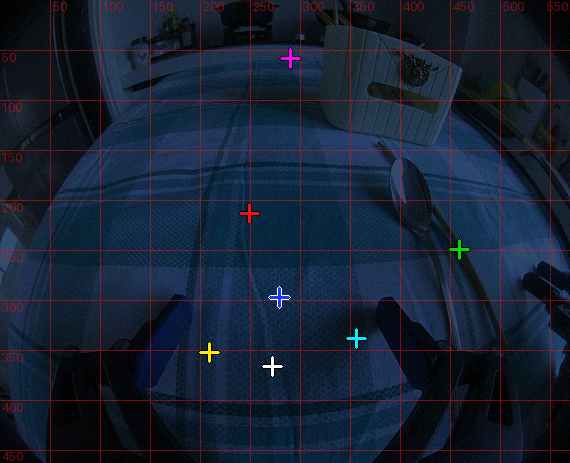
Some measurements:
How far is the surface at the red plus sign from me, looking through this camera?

15.0 cm

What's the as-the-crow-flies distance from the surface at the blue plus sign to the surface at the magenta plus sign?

65.4 cm

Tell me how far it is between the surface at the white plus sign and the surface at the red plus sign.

9.9 cm

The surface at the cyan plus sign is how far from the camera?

10.3 cm

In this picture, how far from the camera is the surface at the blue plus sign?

11.6 cm

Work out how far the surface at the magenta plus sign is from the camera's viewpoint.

48.1 cm

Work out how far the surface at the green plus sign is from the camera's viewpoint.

13.1 cm

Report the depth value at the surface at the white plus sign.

9.4 cm

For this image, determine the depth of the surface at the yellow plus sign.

9.6 cm

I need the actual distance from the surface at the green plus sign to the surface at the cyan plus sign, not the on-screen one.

11.2 cm

